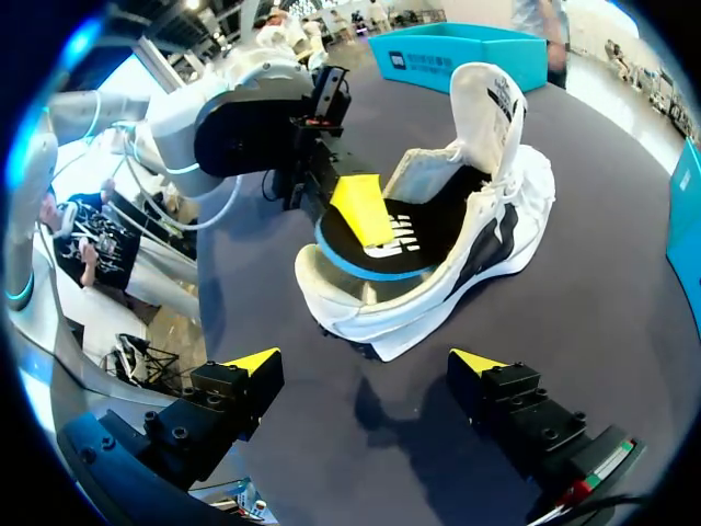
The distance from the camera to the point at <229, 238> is 37.5 cm.
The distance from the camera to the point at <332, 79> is 10.7 cm.
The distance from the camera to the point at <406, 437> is 16.4 cm.
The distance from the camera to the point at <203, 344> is 134.9 cm.
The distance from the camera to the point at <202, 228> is 44.6 cm.
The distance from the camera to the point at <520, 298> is 18.2 cm.
